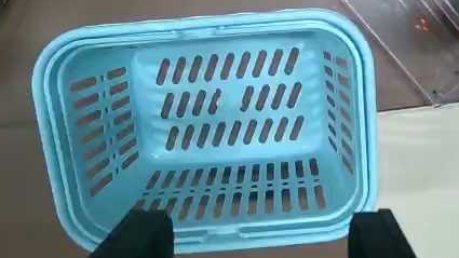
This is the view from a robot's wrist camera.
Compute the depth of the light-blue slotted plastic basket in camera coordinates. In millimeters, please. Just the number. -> 580
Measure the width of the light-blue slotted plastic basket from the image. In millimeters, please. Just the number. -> 319
